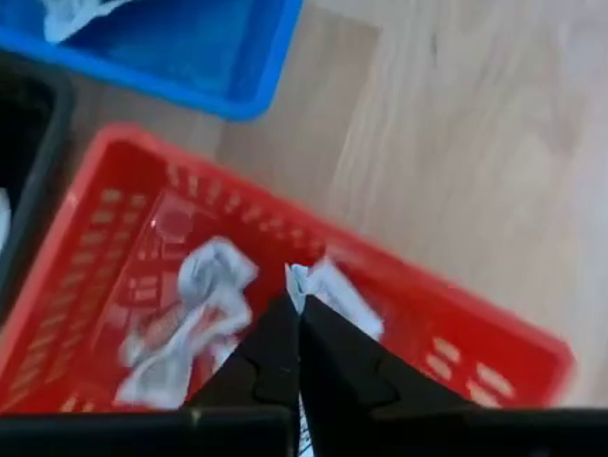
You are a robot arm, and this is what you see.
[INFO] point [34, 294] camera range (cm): 11
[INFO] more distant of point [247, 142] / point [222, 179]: point [247, 142]
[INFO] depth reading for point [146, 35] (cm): 16
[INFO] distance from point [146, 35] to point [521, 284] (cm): 18
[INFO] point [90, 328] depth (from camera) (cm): 17
